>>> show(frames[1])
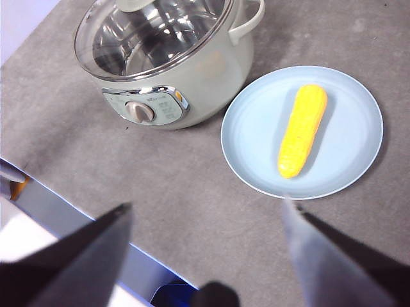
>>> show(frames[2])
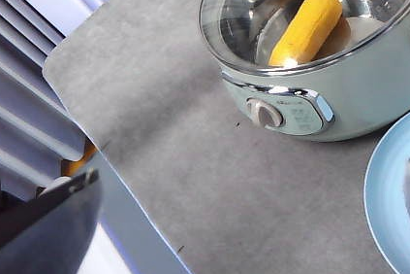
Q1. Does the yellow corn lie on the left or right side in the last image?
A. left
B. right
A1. B. right

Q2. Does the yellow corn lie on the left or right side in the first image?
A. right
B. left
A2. A. right

